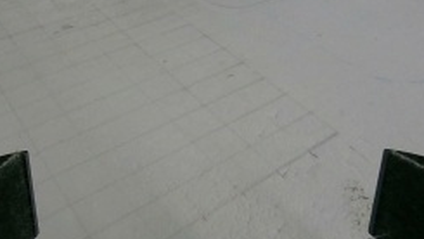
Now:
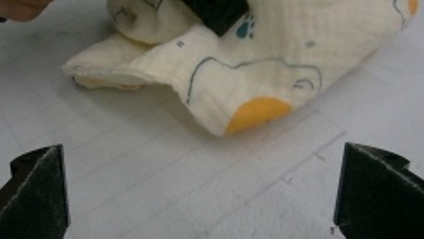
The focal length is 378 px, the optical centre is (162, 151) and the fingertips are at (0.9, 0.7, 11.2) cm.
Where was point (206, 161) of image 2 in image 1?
[206, 151]
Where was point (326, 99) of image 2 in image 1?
[319, 101]
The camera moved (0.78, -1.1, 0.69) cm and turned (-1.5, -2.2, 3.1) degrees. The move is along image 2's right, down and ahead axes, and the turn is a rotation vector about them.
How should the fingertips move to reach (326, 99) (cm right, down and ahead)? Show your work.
In image 1: (319, 101)
Lens distortion: small
Without the rotation = (319, 101) rotated by (1.5, 2.2, -3.1) degrees = (334, 81)
Parallax in y = 81 - 99 = -18 px
Pixels from centre = 81 - 151 = -70 px
Depth = (focal length * move down - pixels from centre * move ahead) / parallax = (378 * (-1.1) - (-70) * 0.69) / (-18) = (-415.8 - (-48.3)) / (-18) = -367.5 / (-18) = 20.4 cm
Right of the camera = (x - centre x) * depth / focal length = (326 - 162) * 20.4 / 378 = 8.9 cm
Down from the camera = (y - centre y) * depth / focal length = (99 - 151) * 20.4 / 378 = -2.8 cm
From the fingertips = (right, down, depth) - fingertips = (8.9, -2.8, 20.4) - (0.9, 0.7, 11.2) = (8.0, -3.5, 9.2) cm
Between the fingers? no
